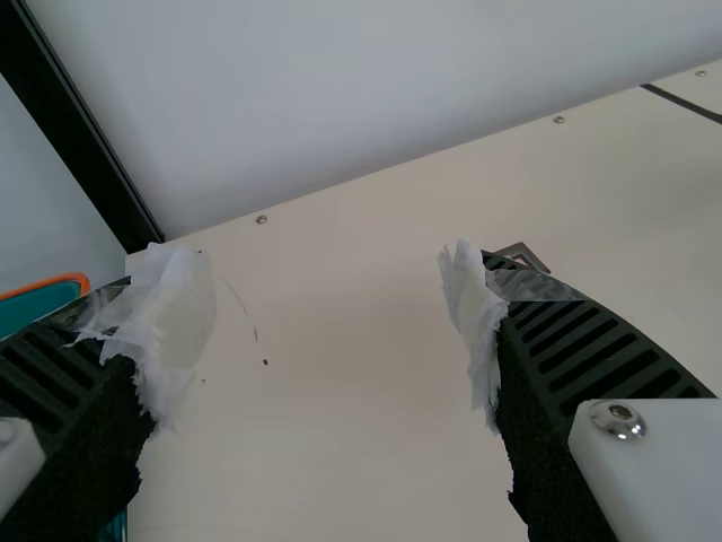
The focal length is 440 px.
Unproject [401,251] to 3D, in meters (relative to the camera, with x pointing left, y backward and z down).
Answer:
(-0.044, -0.490, -0.014)

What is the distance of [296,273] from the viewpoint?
485 millimetres

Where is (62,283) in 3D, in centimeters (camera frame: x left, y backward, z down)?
(30.3, -44.3, 2.0)

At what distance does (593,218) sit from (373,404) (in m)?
0.32

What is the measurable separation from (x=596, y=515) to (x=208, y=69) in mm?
525

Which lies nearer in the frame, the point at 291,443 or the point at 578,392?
the point at 578,392

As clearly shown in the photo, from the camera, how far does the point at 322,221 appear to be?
537 mm

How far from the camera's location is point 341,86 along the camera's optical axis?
54.1 cm

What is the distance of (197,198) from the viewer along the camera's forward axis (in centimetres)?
57.6

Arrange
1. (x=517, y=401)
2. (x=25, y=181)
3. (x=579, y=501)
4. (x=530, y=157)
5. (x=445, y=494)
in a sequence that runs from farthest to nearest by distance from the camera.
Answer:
(x=530, y=157) > (x=25, y=181) > (x=445, y=494) > (x=517, y=401) > (x=579, y=501)

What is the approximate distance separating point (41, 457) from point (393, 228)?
46.1cm

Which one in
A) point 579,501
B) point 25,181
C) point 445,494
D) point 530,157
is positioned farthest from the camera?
point 530,157

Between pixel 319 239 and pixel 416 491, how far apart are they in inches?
11.37

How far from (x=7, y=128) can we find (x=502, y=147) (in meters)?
0.58

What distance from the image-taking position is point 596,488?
0.06 meters

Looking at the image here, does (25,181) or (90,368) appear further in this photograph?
(25,181)

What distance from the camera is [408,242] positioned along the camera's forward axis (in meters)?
0.50

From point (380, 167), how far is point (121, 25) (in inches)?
13.80

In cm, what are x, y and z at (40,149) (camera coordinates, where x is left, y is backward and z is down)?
(34.7, -47.1, -12.3)

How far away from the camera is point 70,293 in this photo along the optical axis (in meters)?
0.44

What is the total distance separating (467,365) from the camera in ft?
1.27

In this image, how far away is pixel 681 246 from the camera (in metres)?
0.45

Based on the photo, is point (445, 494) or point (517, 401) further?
point (445, 494)
